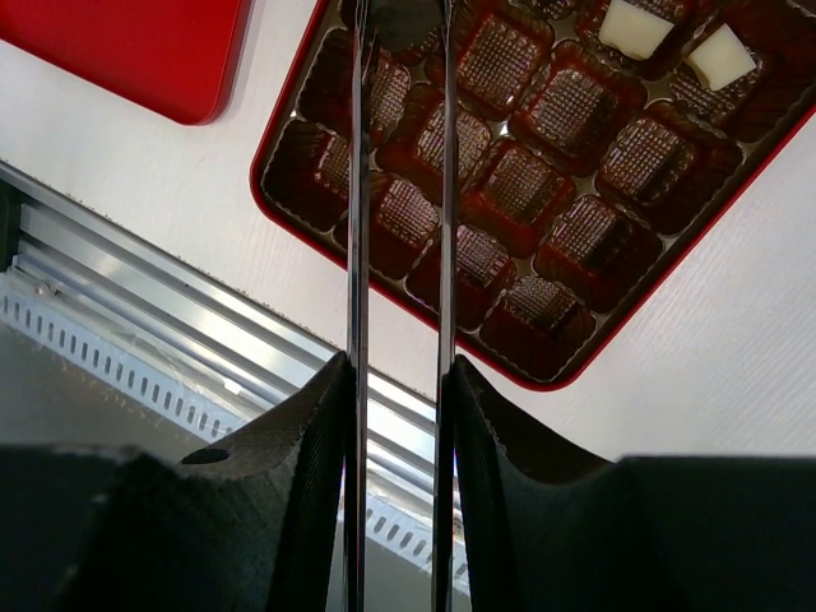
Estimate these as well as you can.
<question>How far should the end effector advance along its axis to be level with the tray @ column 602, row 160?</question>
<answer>12.4 centimeters</answer>
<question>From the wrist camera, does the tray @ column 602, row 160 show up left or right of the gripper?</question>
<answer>Right</answer>
